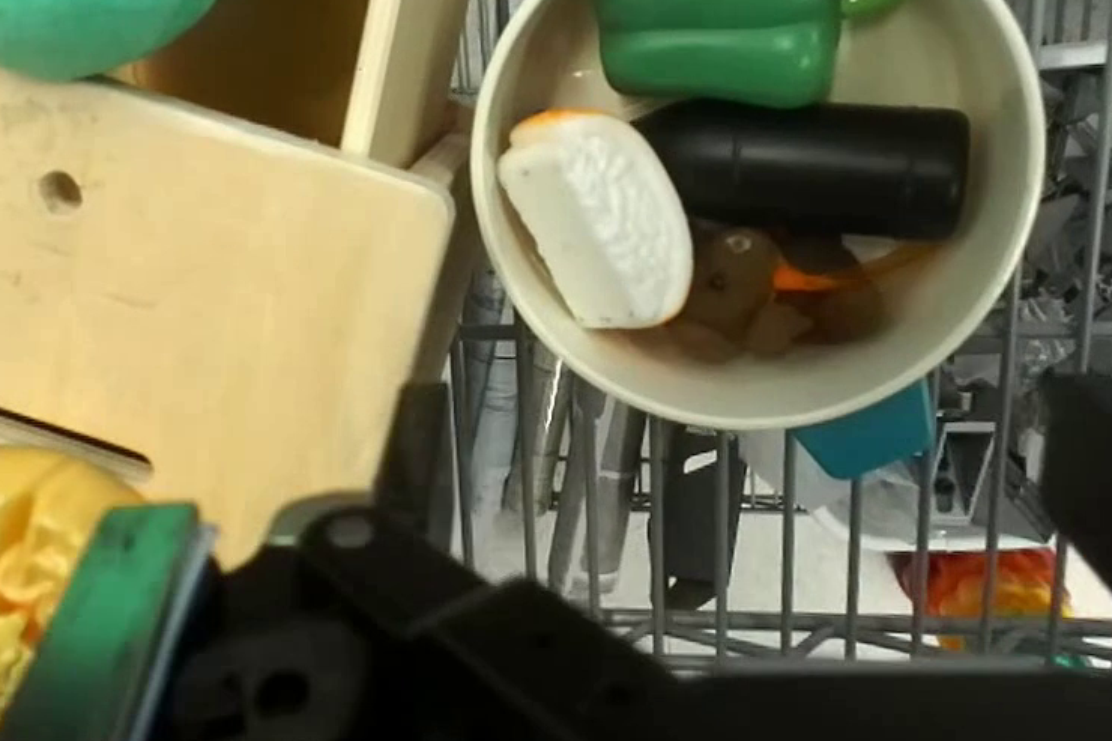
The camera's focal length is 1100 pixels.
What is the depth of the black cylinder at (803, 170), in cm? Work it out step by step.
Actual size ≈ 7.4 cm
Opposite edges: (665, 167), (970, 174)
Apparent size = sqrt((970 - 665)^2 + (174 - 167)^2) = 305 px
Depth = focal length * actual size / apparent size = 1100 * 7.4 / 305 = 26.7 cm
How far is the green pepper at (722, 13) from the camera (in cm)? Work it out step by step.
Actual size ≈ 6.9 cm
Opposite edges: (597, 13), (882, 13)
Apparent size = 882 - 597 = 285 px
Depth = focal length * actual size / apparent size = 1100 * 6.9 / 285 = 26.6 cm
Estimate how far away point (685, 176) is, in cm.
27.9
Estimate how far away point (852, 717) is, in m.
0.09
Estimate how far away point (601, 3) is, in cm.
26.1
